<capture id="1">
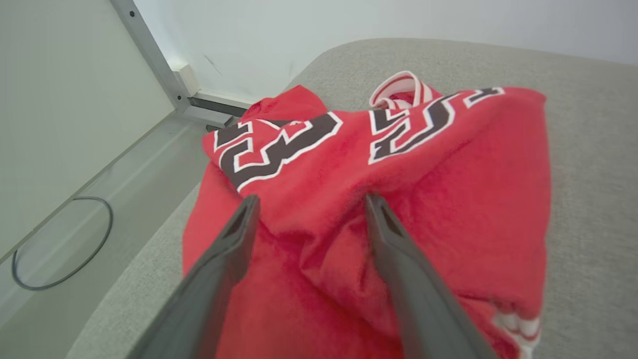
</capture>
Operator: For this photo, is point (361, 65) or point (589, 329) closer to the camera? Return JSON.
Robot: {"result": "point (589, 329)"}
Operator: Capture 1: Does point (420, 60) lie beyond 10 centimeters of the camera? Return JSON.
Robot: {"result": true}
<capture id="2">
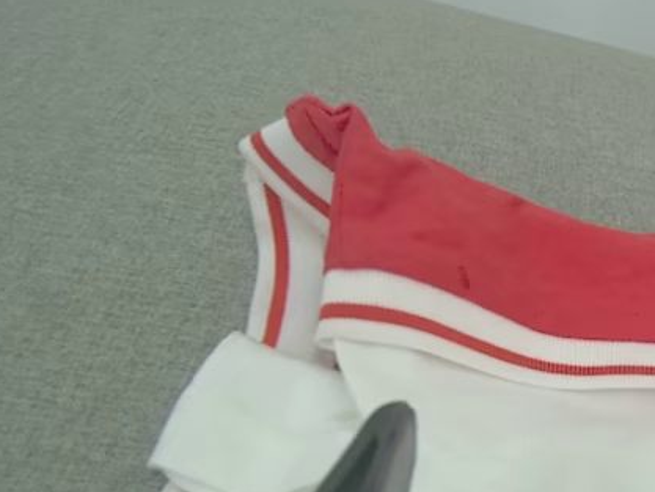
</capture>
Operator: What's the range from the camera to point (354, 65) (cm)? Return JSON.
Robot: {"result_cm": 34.5}
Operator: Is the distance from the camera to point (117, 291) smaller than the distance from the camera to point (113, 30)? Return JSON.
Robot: {"result": true}
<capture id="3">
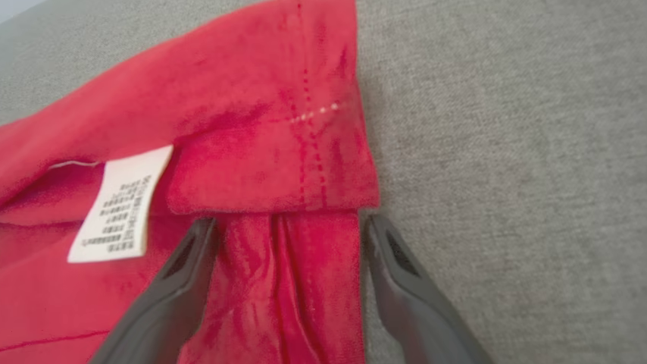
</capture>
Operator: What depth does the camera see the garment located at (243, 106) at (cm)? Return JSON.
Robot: {"result_cm": 10.4}
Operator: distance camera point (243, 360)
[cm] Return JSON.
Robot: {"result_cm": 9.1}
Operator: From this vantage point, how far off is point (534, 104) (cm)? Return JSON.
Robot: {"result_cm": 10.7}
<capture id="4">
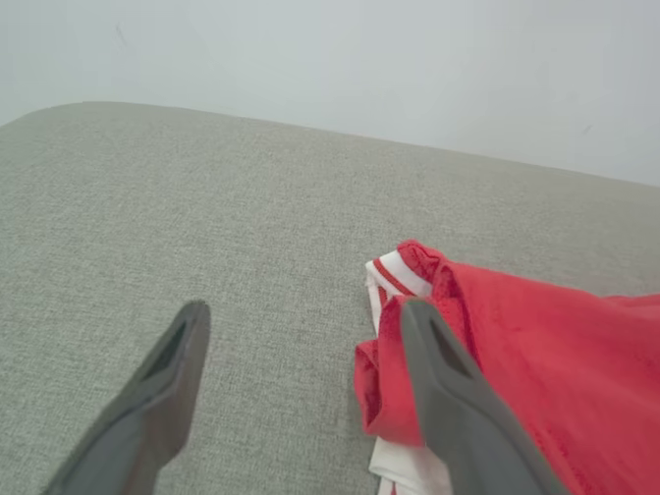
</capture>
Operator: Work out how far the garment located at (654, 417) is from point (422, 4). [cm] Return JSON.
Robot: {"result_cm": 54.2}
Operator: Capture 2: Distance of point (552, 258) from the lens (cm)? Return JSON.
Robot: {"result_cm": 21.1}
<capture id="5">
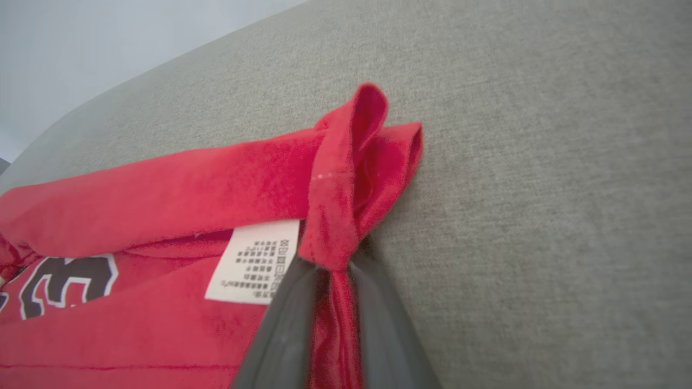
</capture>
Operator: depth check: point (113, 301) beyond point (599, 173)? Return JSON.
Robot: {"result": true}
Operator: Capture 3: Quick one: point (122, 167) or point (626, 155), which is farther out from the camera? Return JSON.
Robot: {"result": "point (122, 167)"}
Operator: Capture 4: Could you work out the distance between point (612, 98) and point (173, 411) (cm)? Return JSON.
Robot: {"result_cm": 68.3}
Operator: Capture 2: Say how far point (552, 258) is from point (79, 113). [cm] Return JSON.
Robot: {"result_cm": 16.5}
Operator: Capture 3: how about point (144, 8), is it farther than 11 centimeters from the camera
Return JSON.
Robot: {"result": true}
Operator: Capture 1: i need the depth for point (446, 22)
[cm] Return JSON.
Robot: {"result_cm": 43.0}
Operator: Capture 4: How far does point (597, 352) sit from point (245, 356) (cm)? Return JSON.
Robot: {"result_cm": 14.2}
